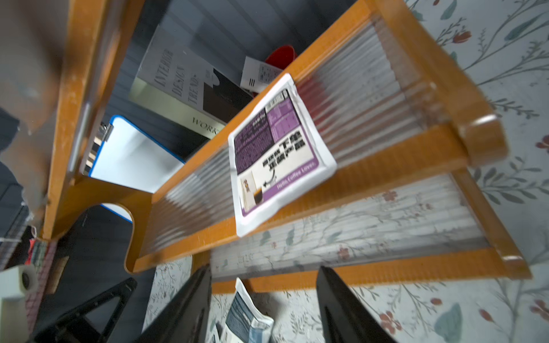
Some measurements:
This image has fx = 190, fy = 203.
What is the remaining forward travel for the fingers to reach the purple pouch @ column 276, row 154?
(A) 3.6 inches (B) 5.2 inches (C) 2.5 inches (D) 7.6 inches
A

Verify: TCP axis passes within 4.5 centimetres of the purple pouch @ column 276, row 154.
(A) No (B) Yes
B

